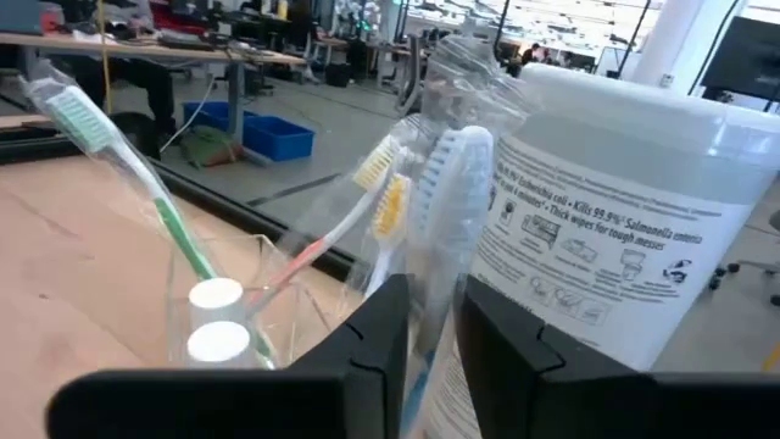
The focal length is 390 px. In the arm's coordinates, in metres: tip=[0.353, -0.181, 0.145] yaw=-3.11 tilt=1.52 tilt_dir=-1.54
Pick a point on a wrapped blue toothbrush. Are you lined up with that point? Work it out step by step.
Wrapped blue toothbrush: at (450, 183)
Going straight down, the gripper lands at: (429, 288)
Offset right in the image ≈ -0.001 m
Offset up in the image ≈ -0.002 m
Image right, in the arm's axes = (cos(yaw), sin(yaw)) = (cos(-3.11), sin(-3.11)) = (-1.000, -0.032)
Image up, in the arm's axes = (-sin(yaw), cos(yaw)) = (0.032, -1.000)
Move = offset right · image right + offset up · image up = -0.001 · (-1.000, -0.032) + (-0.002) · (0.032, -1.000) = (0.001, 0.002) m
New position = tip + move = (0.353, -0.181) + (0.001, 0.002) = (0.354, -0.179) m
Distance to move = √(0.001² + 0.002²) = 0.002 m
Lined up (within 0.02 m)? 0.002 < 0.02, so yes
